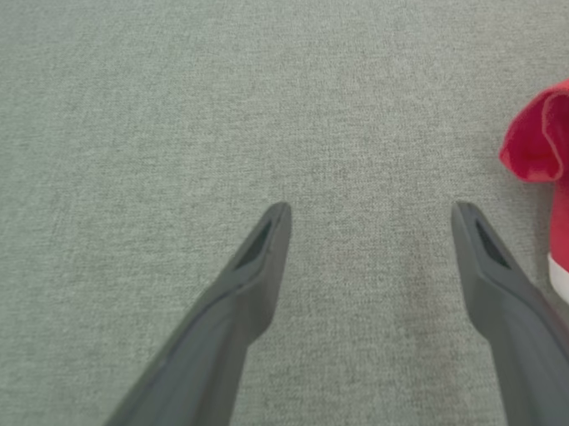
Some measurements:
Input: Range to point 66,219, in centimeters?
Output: 17.1 centimeters
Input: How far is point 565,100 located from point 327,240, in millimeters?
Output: 88 millimeters
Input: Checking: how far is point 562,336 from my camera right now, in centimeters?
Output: 5.8 centimeters
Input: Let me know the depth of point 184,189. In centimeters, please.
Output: 16.7 centimeters
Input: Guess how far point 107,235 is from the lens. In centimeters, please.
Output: 16.4 centimeters
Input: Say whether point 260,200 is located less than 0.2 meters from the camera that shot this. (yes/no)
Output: yes
